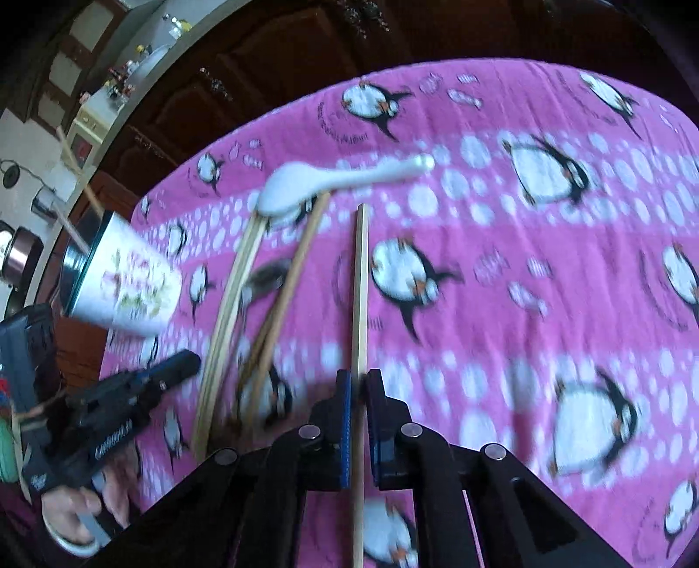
Give me the depth of the white flowered cup located at 131,289. I need it in cm. Just the number.
19.0

Give me the depth of pixel 207,372. I need it in cm. Just the number.
17.9

Give me the depth of pixel 436,87. I need it in cm. Just the number.
13.4

Give me the depth of pixel 361,413. I need it in cm. Just the number.
12.1

Give me the depth of pixel 530,429. I need it in cm. Just the number.
9.1

Give me the depth of pixel 563,438. I need it in cm. Just the number.
8.2

Please verify whether the lens is less than 100 centimetres from pixel 251,109.
Yes.

